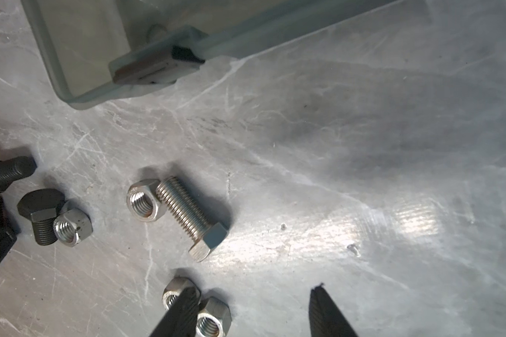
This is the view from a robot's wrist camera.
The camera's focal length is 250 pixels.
If the long silver bolt located at (208,233) had been mistakenly moved to exactly where the black screw located at (40,204) is, which way would it need to go back in the image, left or right?
right
Suppose the picture is rotated 270 degrees clockwise. Is the black screw located at (40,204) then in the top or bottom half?
bottom
